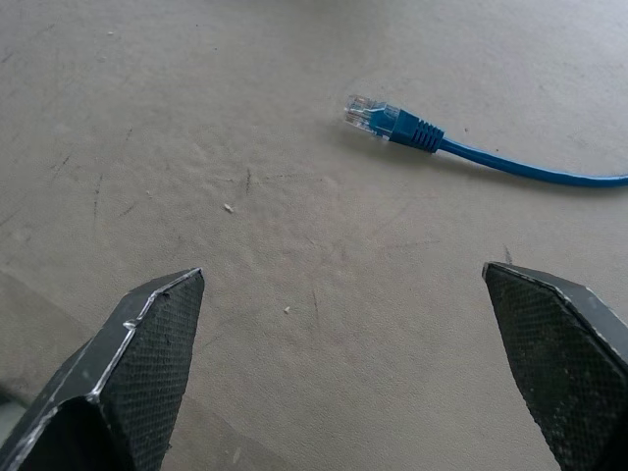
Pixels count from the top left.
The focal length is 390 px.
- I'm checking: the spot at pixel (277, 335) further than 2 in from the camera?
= yes
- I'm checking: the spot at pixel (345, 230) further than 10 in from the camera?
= no
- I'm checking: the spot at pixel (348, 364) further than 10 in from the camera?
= no
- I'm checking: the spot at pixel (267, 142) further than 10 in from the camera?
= no
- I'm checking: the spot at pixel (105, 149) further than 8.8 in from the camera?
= no
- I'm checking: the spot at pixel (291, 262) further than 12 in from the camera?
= no
